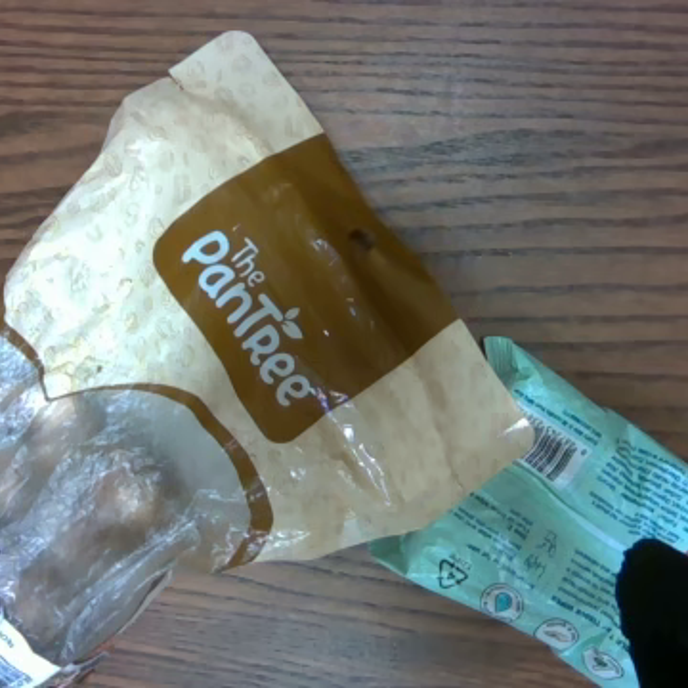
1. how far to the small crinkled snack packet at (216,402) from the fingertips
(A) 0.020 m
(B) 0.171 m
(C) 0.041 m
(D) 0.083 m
(D) 0.083 m
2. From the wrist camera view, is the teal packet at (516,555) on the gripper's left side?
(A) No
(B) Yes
(A) No
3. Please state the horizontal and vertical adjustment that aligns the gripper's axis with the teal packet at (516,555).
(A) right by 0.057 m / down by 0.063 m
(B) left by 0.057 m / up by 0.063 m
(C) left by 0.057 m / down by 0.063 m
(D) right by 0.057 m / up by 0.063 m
(A) right by 0.057 m / down by 0.063 m
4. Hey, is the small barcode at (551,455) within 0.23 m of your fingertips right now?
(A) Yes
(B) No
(A) Yes
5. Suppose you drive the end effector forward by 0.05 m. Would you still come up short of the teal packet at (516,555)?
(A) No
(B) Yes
(B) Yes
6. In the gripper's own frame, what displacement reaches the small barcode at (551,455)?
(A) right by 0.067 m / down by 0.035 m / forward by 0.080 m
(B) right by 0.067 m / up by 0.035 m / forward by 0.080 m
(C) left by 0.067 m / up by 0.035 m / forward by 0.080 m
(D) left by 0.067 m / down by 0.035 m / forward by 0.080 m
(A) right by 0.067 m / down by 0.035 m / forward by 0.080 m
